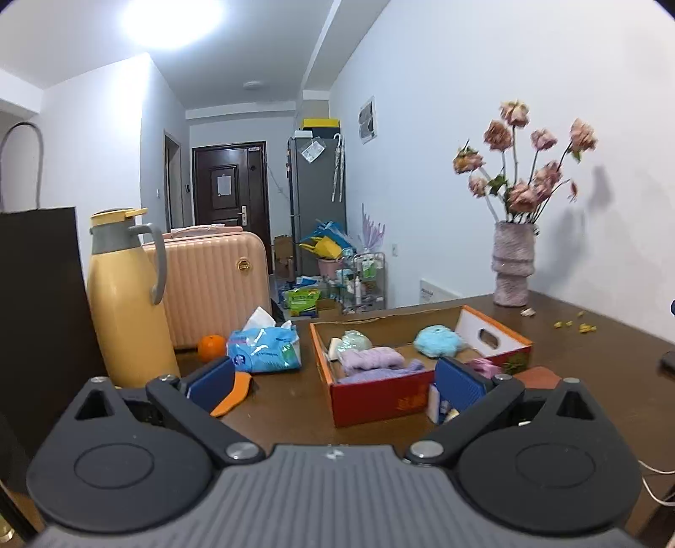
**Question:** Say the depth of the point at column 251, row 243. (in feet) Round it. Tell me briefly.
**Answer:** It's about 2 ft away.

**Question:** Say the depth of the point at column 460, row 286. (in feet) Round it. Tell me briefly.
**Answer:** It's about 5 ft away.

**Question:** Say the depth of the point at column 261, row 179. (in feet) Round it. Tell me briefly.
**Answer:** It's about 15 ft away.

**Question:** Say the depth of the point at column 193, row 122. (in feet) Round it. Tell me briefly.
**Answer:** It's about 14 ft away.

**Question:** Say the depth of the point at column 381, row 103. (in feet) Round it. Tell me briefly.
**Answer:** It's about 7 ft away.

